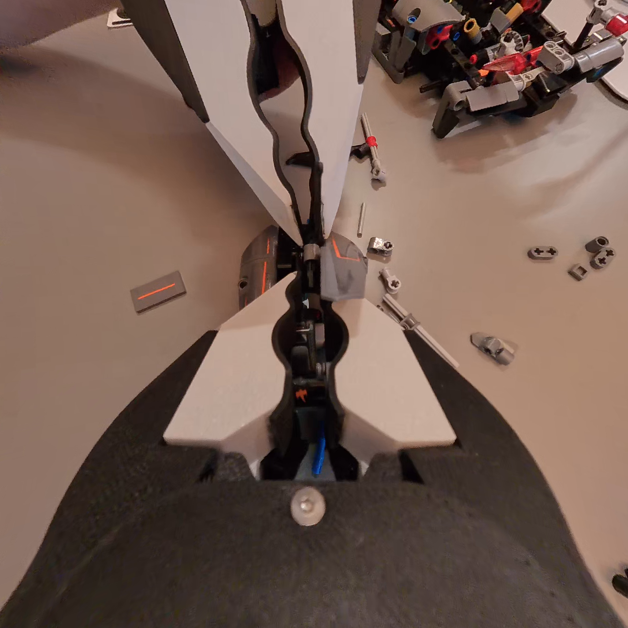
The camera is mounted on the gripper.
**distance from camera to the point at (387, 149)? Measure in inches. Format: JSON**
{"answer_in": 8.3}

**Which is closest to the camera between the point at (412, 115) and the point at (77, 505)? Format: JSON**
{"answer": "point at (77, 505)"}

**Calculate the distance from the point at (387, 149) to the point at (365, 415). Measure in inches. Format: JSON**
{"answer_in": 8.1}

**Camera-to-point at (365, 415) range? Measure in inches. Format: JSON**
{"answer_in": 2.7}

